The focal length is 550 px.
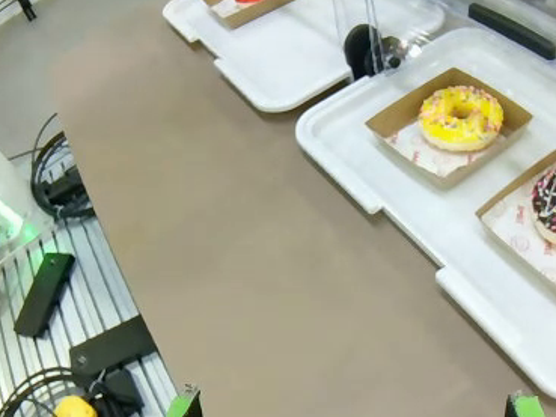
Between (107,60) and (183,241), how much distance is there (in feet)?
1.622

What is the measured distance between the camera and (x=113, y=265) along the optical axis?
0.833m

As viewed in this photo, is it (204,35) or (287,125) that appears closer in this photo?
(287,125)

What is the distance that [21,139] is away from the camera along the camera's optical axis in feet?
8.452

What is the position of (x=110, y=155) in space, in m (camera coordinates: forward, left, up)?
(0.765, 0.242, 0.078)

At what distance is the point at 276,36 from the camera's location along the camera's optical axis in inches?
32.63

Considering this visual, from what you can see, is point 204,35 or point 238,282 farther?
point 204,35

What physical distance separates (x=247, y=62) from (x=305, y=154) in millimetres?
231

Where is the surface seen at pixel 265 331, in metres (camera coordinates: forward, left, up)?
(0.517, 0.012, -0.118)

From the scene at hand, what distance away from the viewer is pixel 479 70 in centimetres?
65.3

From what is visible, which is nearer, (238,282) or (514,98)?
(238,282)

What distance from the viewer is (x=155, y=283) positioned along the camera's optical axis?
59.4 cm

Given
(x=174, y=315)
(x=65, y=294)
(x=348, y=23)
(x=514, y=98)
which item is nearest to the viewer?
(x=174, y=315)

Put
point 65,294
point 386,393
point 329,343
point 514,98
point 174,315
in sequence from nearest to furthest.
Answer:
point 386,393
point 329,343
point 174,315
point 514,98
point 65,294

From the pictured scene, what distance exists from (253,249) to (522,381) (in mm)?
305

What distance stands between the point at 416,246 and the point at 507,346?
0.487 feet

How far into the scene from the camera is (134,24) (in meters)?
1.011

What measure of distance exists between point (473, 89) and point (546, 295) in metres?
0.259

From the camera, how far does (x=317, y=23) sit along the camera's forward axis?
0.826m

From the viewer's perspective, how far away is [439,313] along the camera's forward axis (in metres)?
0.475

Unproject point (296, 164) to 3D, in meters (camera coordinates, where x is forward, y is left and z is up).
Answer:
(0.646, -0.021, 0.052)

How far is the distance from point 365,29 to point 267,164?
20.6 cm

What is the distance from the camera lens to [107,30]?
1.037m
